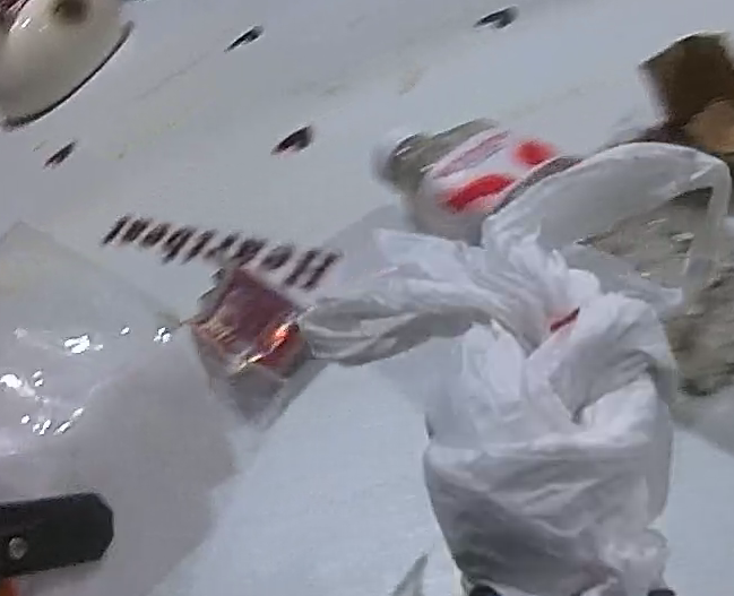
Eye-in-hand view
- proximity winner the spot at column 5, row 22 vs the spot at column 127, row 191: spot at column 127, row 191
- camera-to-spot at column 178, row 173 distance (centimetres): 61.7
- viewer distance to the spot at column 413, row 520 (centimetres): 33.1
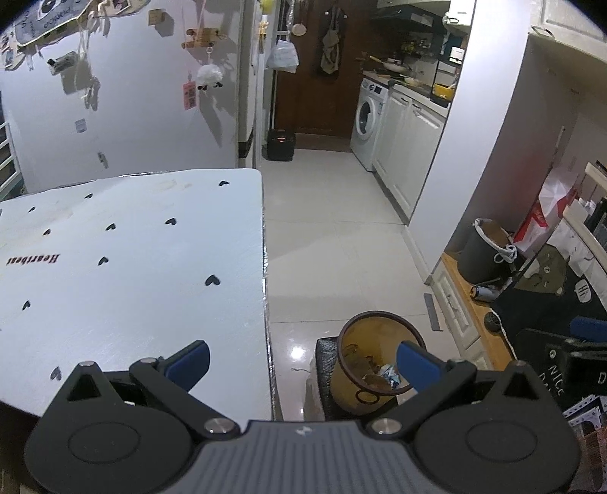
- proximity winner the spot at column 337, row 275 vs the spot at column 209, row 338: spot at column 209, row 338
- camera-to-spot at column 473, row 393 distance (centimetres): 8.0
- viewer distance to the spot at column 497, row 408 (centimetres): 5.7
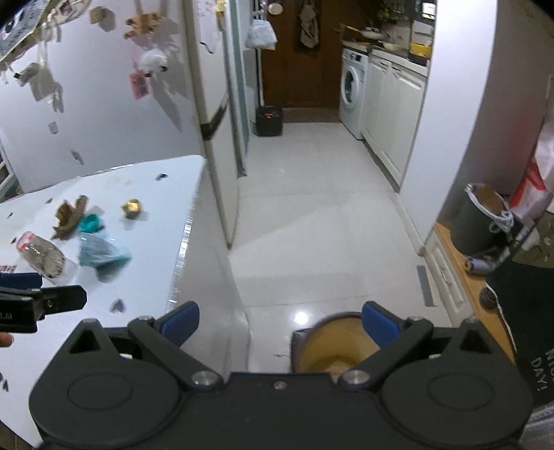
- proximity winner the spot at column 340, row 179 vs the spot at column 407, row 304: spot at column 407, row 304
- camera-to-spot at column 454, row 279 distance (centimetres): 99.8
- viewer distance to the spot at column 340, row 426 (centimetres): 4.0
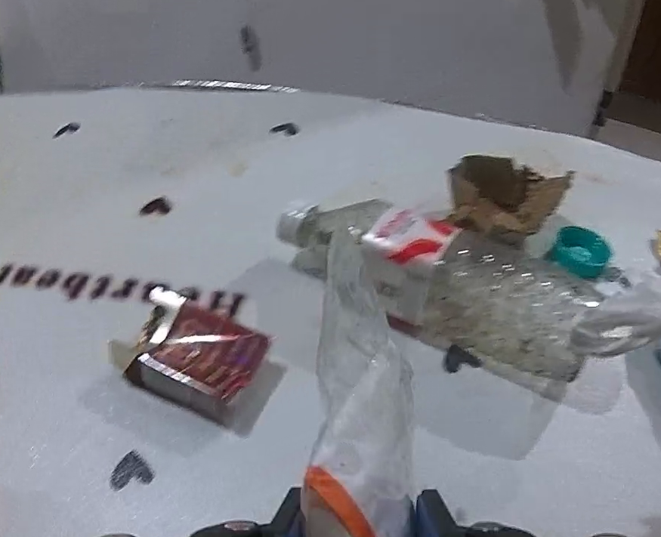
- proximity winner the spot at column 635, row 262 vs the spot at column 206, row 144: spot at column 635, row 262
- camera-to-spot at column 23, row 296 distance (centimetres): 39.5
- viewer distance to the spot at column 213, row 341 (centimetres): 33.4
